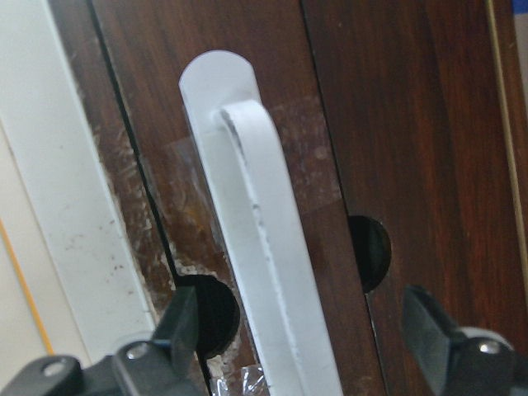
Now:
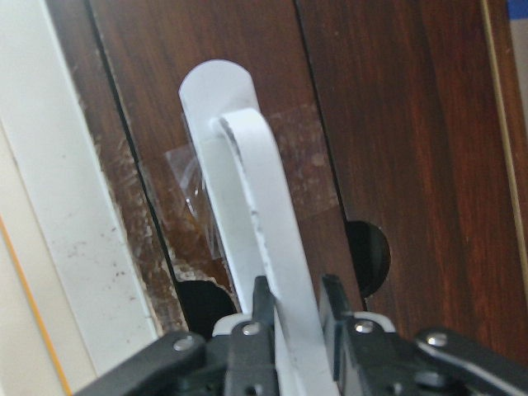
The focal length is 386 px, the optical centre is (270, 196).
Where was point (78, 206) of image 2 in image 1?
[76, 198]
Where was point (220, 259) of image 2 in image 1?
[222, 253]
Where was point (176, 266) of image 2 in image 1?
[177, 260]
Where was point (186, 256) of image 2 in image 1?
[187, 250]
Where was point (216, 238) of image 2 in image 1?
[217, 232]
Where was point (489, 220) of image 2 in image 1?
[490, 216]
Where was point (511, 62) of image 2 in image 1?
[515, 57]
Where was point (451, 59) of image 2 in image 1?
[455, 53]
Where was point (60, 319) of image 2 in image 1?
[57, 313]
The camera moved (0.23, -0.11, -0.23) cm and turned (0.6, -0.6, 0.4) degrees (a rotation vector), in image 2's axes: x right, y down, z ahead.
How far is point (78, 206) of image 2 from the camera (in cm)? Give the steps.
Match in image 1: (76, 198)
Lens distortion: small
Corrected for the turn = (76, 198) rotated by (-0.6, 0.6, -0.4) degrees = (81, 203)
Parallax in x = 81 - 78 = 3 px, too small to triangulate
Estimated depth ~ 14.8 cm
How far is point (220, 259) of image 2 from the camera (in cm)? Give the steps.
Match in image 1: (222, 253)
Lens distortion: small
Corrected for the turn = (222, 253) rotated by (-0.6, 0.6, -0.4) degrees = (226, 257)
Parallax in x = 226 - 220 = 6 px, too small to triangulate
Estimated depth ~ 16.1 cm
